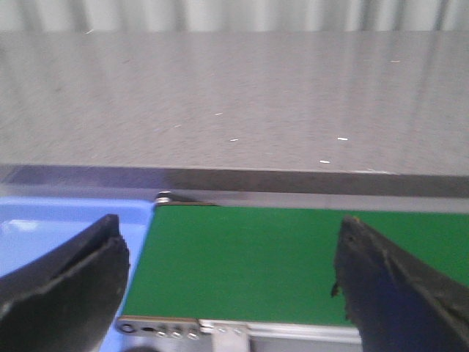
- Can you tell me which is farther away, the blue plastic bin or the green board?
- the blue plastic bin
